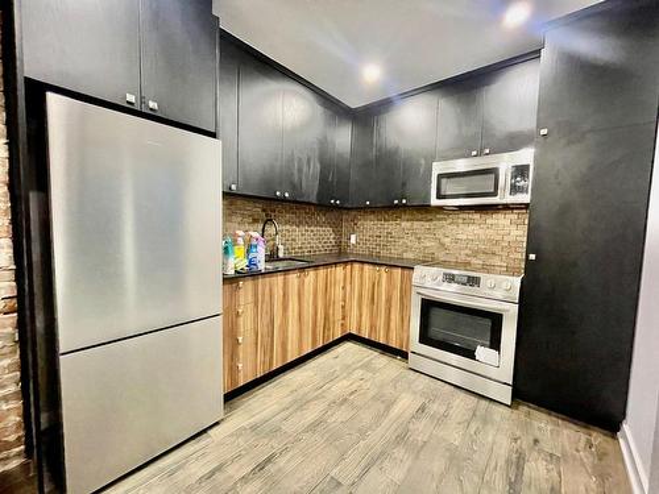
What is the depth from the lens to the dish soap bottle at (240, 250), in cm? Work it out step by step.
Edges: (239, 230), (240, 271)
Real size across the line of sight ≈ 30.9 cm
Size in pixels = √((240 − 239)² + (271 − 230)²) = 41 px
Focal length ≈ 270 px
Distance = focal length × real size ÷ size in pixels = 270 × 30.9 ÷ 41 = 203.5 cm
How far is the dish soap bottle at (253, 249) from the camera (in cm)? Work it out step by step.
Edges: (252, 232), (253, 271)
Real size across the line of sight ≈ 30.2 cm
Size in pixels = √((253 − 252)² + (271 − 232)²) = 39 px
Distance = focal length × real size ÷ size in pixels = 270 × 30.2 ÷ 39 = 209.1 cm
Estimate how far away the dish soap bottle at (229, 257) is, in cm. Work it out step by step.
Edges: (228, 235), (228, 274)
Real size across the line of sight ≈ 27.9 cm
Size in pixels = 274 − 235 = 39 px
Distance = focal length × real size ÷ size in pixels = 270 × 27.9 ÷ 39 = 193.2 cm
